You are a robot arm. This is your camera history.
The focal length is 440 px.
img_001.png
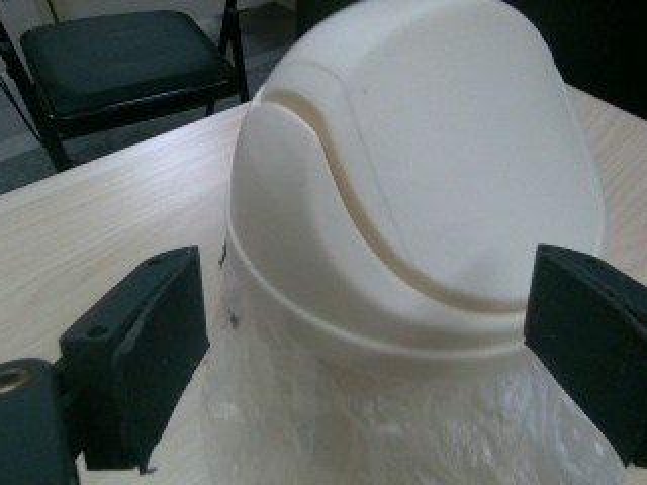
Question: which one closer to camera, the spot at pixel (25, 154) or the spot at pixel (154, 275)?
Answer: spot at pixel (154, 275)

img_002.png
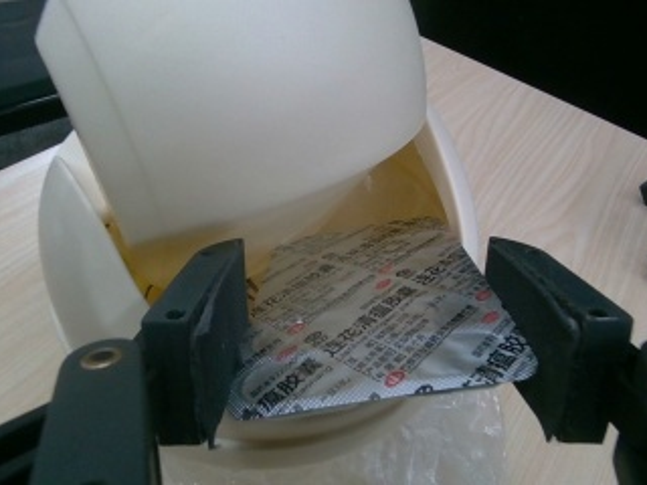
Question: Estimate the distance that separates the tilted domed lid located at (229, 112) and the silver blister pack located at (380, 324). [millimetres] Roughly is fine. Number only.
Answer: 53

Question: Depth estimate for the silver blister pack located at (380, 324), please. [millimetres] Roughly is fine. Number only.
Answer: 91

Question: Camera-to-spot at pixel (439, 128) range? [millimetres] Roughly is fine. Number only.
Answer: 140

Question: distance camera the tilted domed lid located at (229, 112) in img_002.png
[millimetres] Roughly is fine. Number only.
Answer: 86

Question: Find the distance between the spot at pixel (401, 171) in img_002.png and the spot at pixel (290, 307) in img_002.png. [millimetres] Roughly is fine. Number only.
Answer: 102

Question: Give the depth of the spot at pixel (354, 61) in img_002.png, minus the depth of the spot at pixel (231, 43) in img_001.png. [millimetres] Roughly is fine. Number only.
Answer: -935

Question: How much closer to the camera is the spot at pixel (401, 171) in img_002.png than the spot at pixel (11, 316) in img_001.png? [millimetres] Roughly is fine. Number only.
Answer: 87

